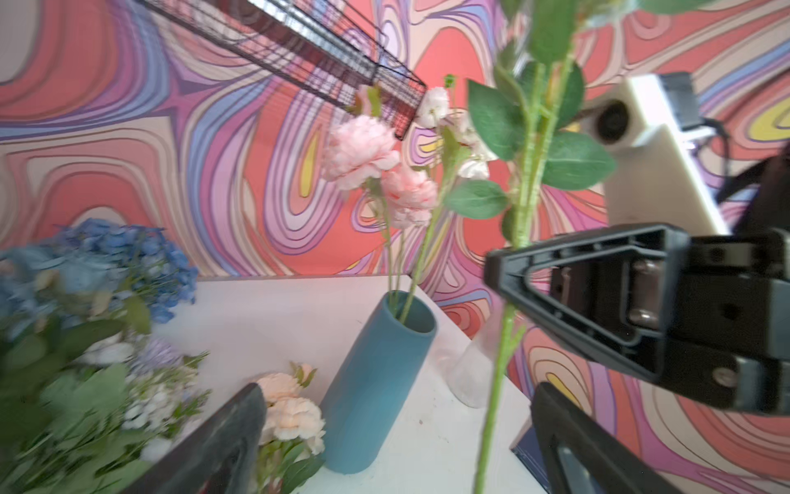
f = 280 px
Would a 13 centimeters slot accommodate the blue vase at (377,374) widthwise?
Answer: yes
Tell me how far into the scene the blue vase at (377,374) sits, measured from the camera. Use centimetres.
Answer: 29.5
